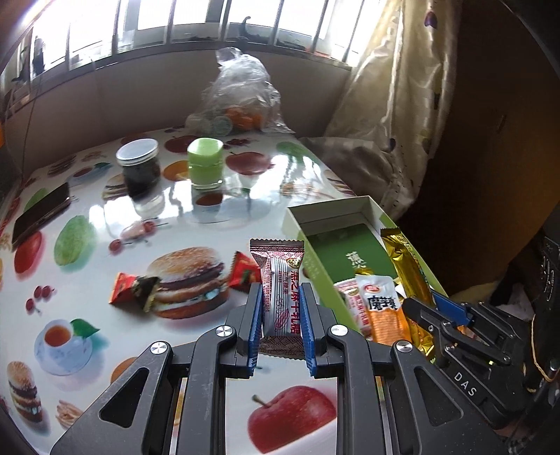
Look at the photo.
What's the camera's distance to the brown-and-white nougat packet at (282, 293)? -> ~11.2 centimetres
What distance separates the brown-and-white nougat packet at (282, 293) from the fruit-print tablecloth at (105, 245)? -> ~24.3 centimetres
Of the two, the green-lidded jar at (205, 162) and the fruit-print tablecloth at (105, 245), which one is farther back? -> The green-lidded jar
Check whether the distance from the camera to the curtain at (391, 104) is below 20 centimetres. -> No
whats closer to the camera the green snack box at (298, 227) or the point at (198, 328) -> The point at (198, 328)
Which is closer: the dark jar at (140, 168), the point at (391, 342)? -> The point at (391, 342)
I want to know how far the green snack box at (298, 227) is from the curtain at (391, 104). -> ~52.1 centimetres
